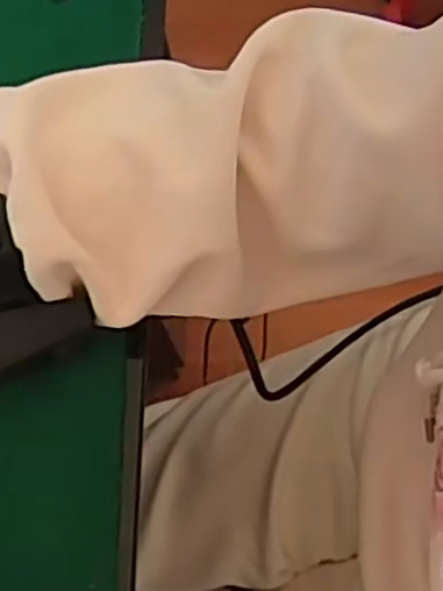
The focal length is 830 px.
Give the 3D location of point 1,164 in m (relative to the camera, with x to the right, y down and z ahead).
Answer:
(-0.101, -0.060, 0.378)

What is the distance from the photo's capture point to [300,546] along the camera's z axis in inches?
24.23

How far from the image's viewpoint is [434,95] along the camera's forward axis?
1.108 ft

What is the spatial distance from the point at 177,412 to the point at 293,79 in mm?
343

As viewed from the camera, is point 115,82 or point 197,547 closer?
point 115,82

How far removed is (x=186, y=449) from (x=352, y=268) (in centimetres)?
26.3

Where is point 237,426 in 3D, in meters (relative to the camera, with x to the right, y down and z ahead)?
(0.012, 0.093, 0.614)

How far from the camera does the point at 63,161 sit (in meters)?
0.375

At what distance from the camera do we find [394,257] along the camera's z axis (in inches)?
15.92

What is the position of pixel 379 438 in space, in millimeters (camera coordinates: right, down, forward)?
(98, 86, 522)

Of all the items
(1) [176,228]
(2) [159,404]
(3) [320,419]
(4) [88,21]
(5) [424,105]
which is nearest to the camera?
(5) [424,105]

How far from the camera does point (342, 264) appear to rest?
0.413m

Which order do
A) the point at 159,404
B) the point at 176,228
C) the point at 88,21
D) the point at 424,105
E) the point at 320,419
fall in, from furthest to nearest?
the point at 159,404 → the point at 320,419 → the point at 88,21 → the point at 176,228 → the point at 424,105

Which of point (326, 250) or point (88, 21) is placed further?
point (88, 21)

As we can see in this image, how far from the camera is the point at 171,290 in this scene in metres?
0.397

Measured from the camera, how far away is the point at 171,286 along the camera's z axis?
39.5 cm

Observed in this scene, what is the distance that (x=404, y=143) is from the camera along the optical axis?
34.6cm

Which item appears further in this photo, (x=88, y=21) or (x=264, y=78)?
(x=88, y=21)

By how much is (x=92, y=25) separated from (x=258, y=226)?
7.46 inches

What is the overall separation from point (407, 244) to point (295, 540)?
299 mm

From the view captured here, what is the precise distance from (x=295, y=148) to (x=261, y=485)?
31.0cm

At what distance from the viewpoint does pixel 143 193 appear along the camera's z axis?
0.380 metres

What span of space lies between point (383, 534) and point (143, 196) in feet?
0.870
